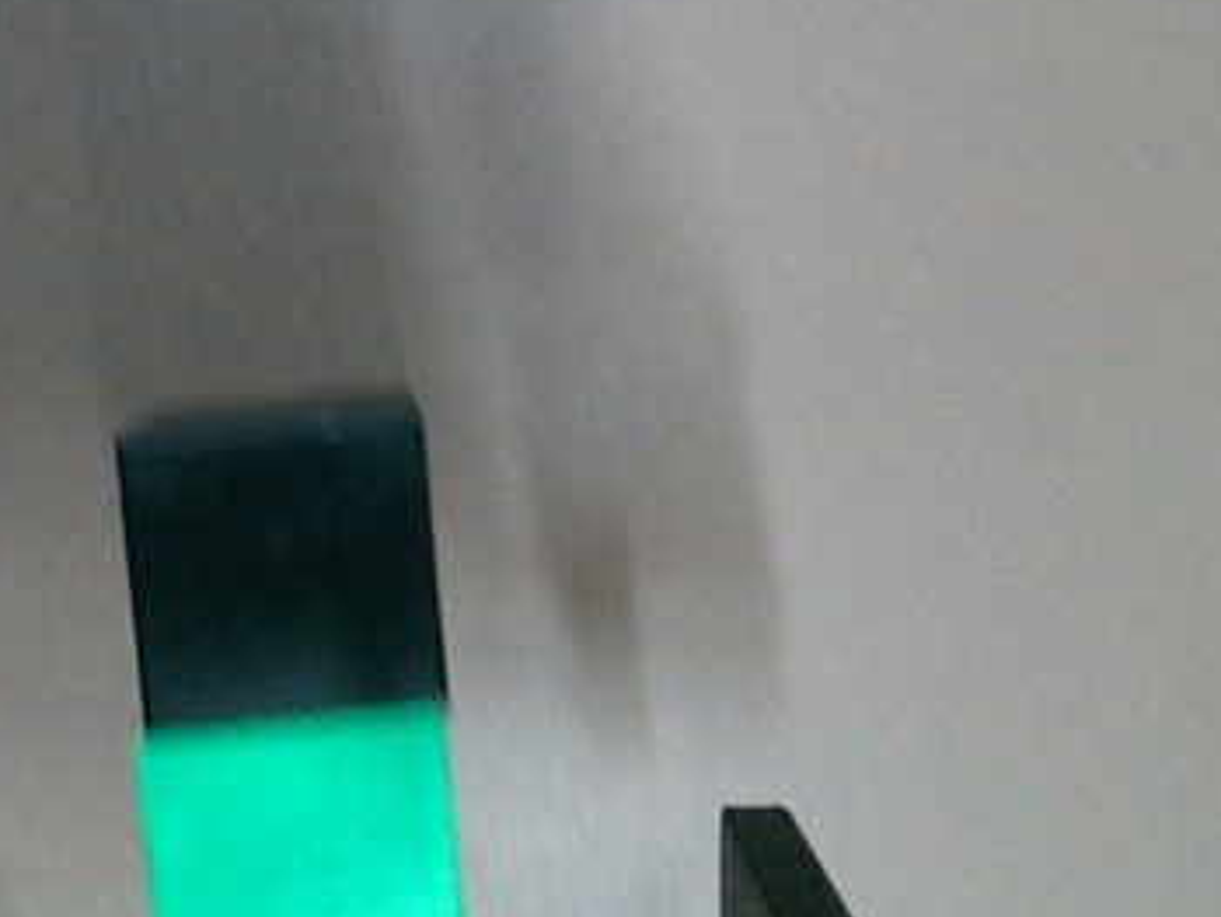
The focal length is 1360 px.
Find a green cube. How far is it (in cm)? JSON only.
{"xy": [305, 873], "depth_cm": 14.0}
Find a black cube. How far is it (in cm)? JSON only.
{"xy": [284, 552], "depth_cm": 14.0}
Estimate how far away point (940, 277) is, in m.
0.188
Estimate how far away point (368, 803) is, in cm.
14.0
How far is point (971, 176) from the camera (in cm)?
18.8
